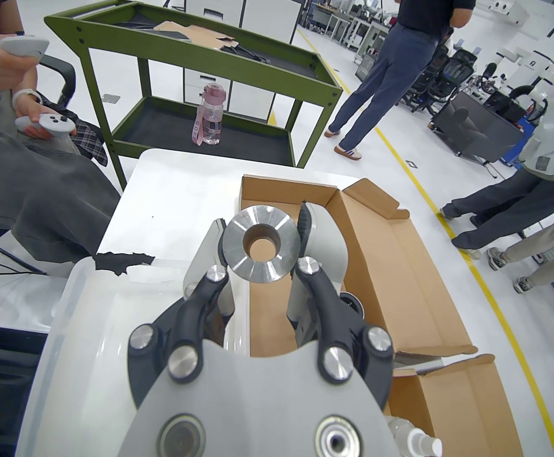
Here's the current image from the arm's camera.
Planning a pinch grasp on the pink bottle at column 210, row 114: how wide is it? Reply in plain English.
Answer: That'd be about 9.6 cm.
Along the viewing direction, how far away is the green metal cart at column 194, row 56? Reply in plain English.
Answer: Depth: 47.3 cm.
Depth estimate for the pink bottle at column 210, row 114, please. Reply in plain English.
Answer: 75.7 cm or so.
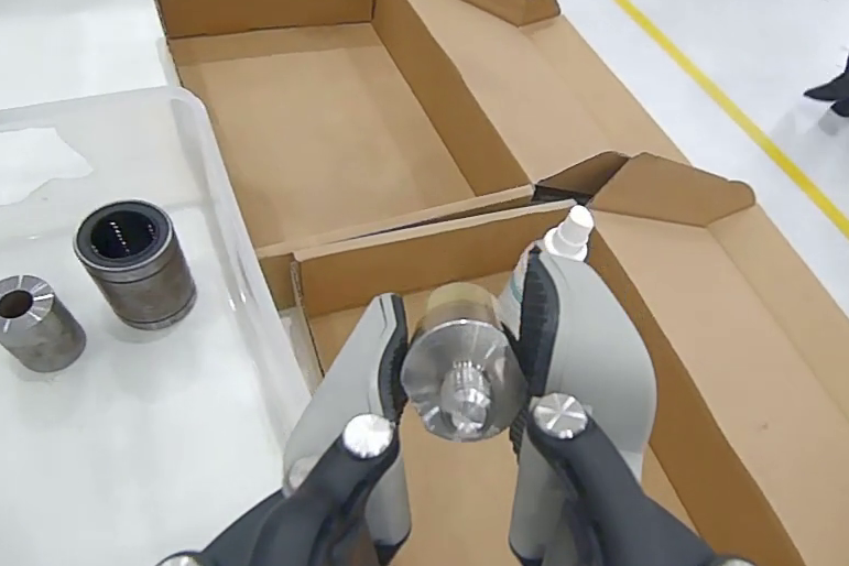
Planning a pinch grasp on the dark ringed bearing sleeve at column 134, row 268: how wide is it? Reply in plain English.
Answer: That'd be about 5.2 cm.
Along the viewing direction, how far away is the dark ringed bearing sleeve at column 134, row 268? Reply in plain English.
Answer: Depth: 28.8 cm.
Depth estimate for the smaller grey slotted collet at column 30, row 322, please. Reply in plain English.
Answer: 27.9 cm or so.
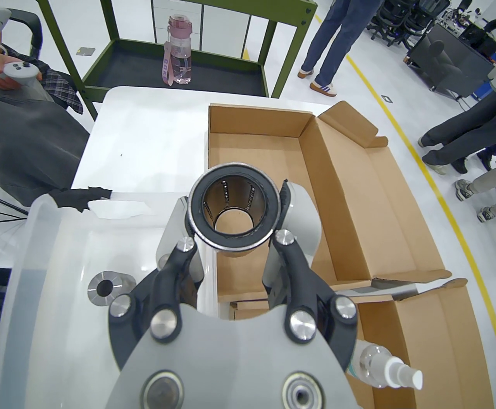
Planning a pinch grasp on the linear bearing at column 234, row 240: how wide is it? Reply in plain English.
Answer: That'd be about 5.3 cm.
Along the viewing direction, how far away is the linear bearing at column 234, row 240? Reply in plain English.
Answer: Depth: 10.1 cm.
